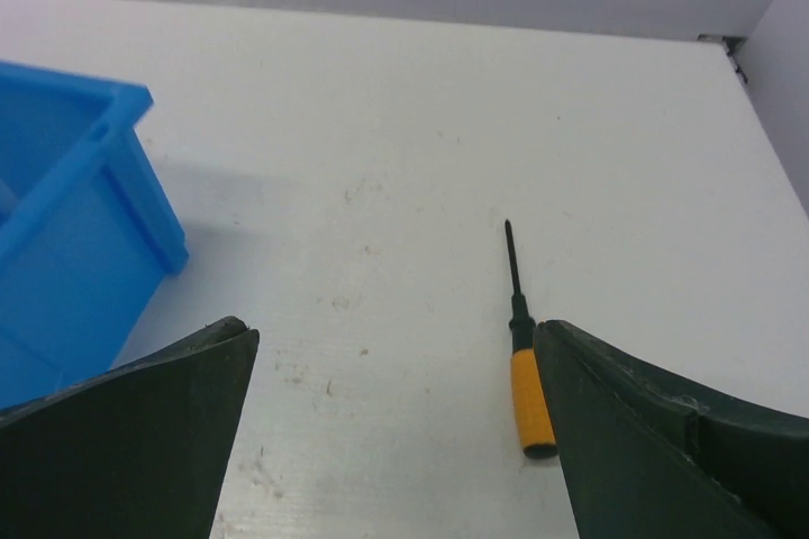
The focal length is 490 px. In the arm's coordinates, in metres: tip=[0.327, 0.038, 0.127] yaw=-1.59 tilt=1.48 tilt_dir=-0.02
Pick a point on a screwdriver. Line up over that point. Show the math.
Screwdriver: at (537, 440)
Going straight down, the gripper lands at: (391, 443)
Error right in the image ≈ 0.071 m
Error up in the image ≈ -0.004 m
Image right, in the arm's axes = (cos(yaw), sin(yaw)) = (cos(-1.59), sin(-1.59)) = (-0.019, -1.000)
Image up, in the arm's axes = (-sin(yaw), cos(yaw)) = (1.000, -0.019)
Move = error right × image right + error up × image up = 0.071 × (-0.019, -1.000) + (-0.004) × (1.000, -0.019) = (-0.005, -0.071) m
New position = tip + move = (0.327, 0.038) + (-0.005, -0.071) = (0.322, -0.033) m
Length of the move = √((-0.005)² + (-0.071)²) = 0.071 m
Already lined up (within 0.02 m)? 0.071 ≥ 0.02, so no
